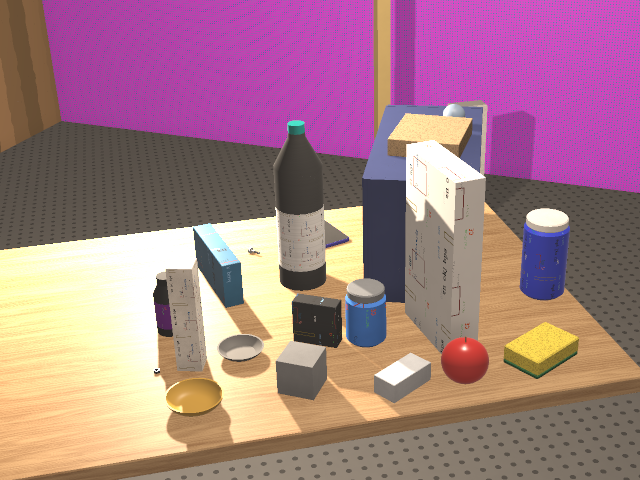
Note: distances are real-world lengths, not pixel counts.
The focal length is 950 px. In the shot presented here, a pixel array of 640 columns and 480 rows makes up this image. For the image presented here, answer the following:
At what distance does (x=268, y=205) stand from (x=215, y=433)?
271.6 cm

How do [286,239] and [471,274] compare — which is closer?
[471,274]

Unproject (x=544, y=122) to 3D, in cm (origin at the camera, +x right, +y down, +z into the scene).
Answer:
(96.6, -50.6, 410.1)

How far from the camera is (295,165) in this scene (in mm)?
1660

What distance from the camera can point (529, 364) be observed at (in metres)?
1.489

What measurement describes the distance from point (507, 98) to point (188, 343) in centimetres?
290.4

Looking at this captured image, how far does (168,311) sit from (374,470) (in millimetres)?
1112

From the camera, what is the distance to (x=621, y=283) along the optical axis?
3376mm

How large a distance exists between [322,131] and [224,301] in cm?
291.1

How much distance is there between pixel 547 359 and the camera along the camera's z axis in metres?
1.487

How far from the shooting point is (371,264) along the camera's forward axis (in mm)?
1688

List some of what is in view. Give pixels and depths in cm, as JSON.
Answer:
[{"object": "bottle", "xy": [300, 212], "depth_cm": 169.2}, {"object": "jar", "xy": [365, 312], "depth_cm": 154.8}]

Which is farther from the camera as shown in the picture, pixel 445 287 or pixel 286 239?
pixel 286 239

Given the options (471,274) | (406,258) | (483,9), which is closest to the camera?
(471,274)

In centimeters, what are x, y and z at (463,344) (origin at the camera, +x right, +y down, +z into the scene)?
(22.0, 16.0, 146.0)

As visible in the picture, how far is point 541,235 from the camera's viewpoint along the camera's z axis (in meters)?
1.644

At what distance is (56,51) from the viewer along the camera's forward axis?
4968mm

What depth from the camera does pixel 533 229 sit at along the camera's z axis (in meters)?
1.653
